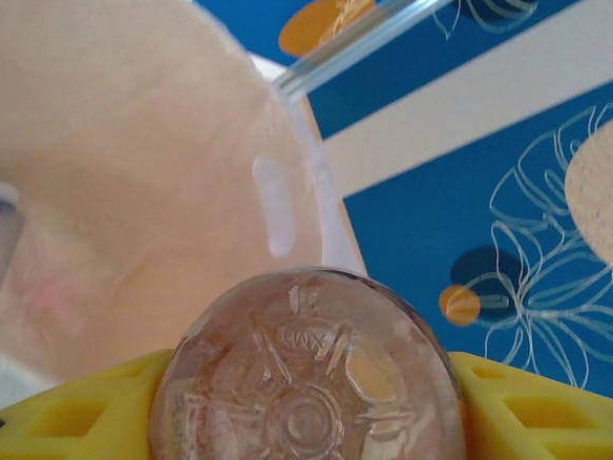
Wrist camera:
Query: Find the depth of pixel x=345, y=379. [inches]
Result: 2.8 in
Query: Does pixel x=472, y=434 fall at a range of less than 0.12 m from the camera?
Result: yes
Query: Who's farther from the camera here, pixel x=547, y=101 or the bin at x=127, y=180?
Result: pixel x=547, y=101
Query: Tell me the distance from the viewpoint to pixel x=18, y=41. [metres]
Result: 0.251 m
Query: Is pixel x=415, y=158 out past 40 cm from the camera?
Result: yes
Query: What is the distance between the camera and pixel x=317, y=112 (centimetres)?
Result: 75.0 cm
